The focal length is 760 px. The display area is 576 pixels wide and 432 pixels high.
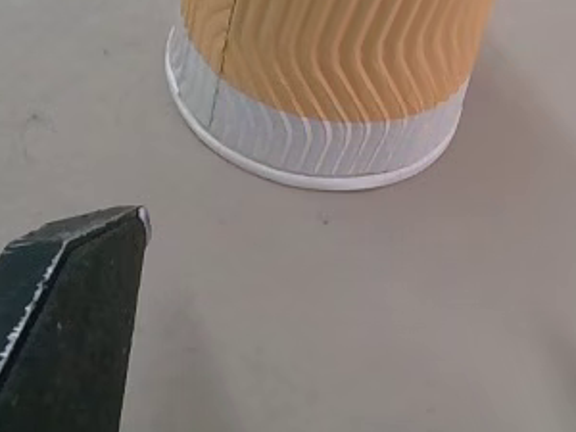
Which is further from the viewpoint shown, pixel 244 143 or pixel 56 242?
pixel 244 143

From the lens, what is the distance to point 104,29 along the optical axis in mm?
183

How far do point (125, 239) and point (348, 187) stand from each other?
76 millimetres

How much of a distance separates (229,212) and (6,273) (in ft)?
0.276

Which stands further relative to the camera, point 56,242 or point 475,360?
point 475,360

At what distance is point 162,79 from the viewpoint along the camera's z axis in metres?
0.177

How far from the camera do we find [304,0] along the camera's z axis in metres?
0.138

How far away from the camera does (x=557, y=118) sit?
0.612ft

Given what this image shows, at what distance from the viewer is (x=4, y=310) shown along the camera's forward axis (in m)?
0.069

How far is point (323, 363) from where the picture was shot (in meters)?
0.137

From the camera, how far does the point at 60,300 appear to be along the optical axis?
7.2 centimetres

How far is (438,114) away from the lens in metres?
0.161

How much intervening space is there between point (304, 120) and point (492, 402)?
0.215 ft

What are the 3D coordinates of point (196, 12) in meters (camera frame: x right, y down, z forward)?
(-0.018, -0.042, 0.155)

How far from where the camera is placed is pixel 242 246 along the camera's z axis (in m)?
0.151

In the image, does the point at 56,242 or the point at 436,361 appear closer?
the point at 56,242

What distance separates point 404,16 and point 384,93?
17 mm

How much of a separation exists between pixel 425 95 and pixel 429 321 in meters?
0.046

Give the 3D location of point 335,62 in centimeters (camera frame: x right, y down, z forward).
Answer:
(0.9, -3.0, 14.4)

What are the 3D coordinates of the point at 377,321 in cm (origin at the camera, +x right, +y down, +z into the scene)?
(1.7, 2.0, 14.5)

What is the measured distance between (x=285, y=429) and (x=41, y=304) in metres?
0.069
